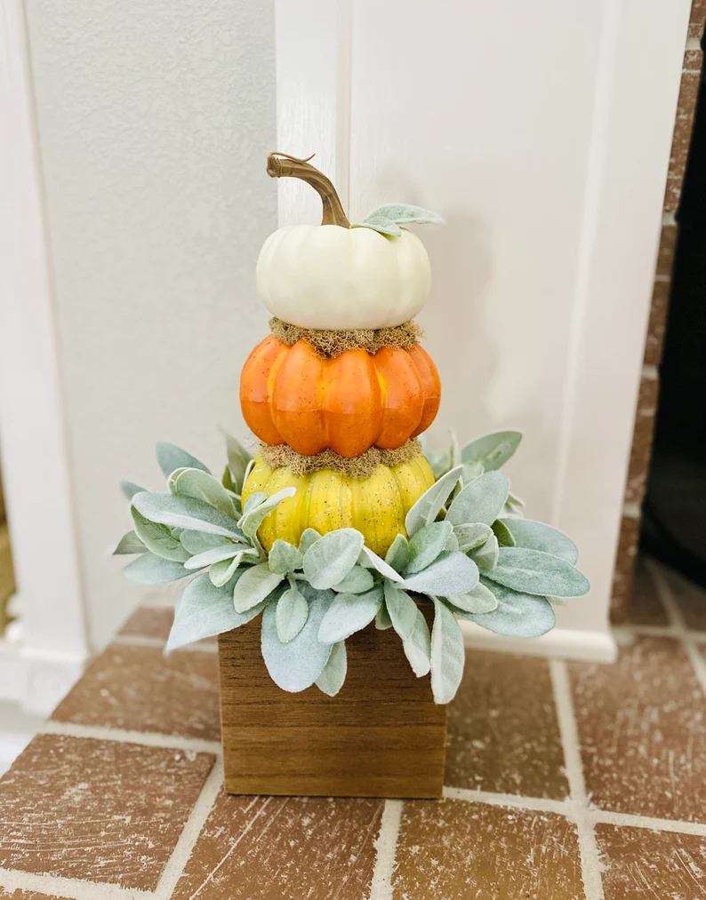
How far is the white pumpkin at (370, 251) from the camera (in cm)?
52.9
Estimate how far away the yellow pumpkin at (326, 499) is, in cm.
55.6
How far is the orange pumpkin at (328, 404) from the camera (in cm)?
54.4
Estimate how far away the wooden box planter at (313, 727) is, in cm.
59.7
